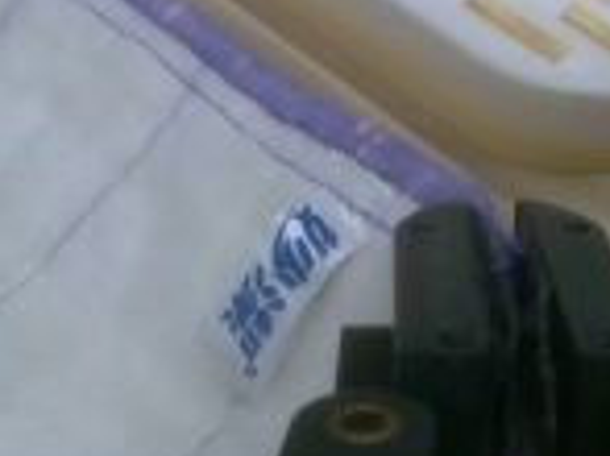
Input: How far is the spot at pixel column 578, row 138 from where the picture was taken?
Output: The depth is 15 cm.
Input: How far does the spot at pixel column 72, row 358 lie from the point of view of this shot?
Output: Roughly 16 cm.
Input: Who is nearer to the camera, the spot at pixel column 533, row 209 or the spot at pixel column 209, row 379?
Output: The spot at pixel column 533, row 209 is nearer the lens.
Input: Is the gap between the camera and the spot at pixel column 441, row 308 smaller than 20 cm? Answer yes or no.
Output: Yes.
Input: How far does the spot at pixel column 151, row 155 lie from the point of view of this shot?
Output: Roughly 16 cm from the viewpoint.
Input: What's the distance from my viewpoint to the spot at pixel column 134, row 259?
Output: Maybe 15 cm.
Input: Tell me the distance between the spot at pixel column 441, row 308 and the spot at pixel column 72, row 358.
Output: Estimated: 9 cm.
Input: How far apart, point to point, are the spot at pixel column 209, row 379 and the spot at pixel column 578, row 138?
Output: ~7 cm
